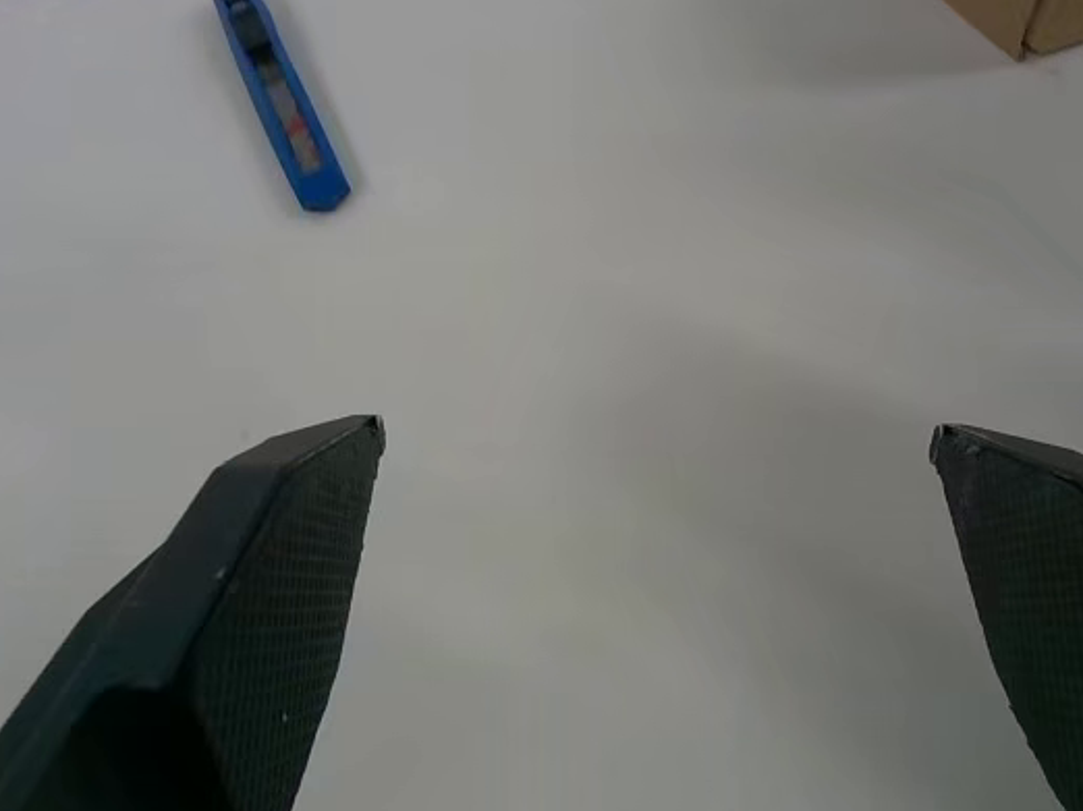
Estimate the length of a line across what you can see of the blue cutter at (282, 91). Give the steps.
Real size ≈ 1.5 cm
Endpoints: (253, 105), (300, 83)
Apparent size = √((300 − 253)² + (105 − 83)²) = 52 px
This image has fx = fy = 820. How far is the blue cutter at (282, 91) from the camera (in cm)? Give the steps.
Depth = focal length × real size / apparent size = 820 × 1.5 / 52 = 23.7 cm
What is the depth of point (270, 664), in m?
0.07
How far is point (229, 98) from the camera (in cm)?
24.9
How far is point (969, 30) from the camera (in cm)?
24.4
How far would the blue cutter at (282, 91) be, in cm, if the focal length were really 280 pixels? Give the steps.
Depth = focal length × real size / apparent size = 280 × 1.5 / 52 = 8.1 cm
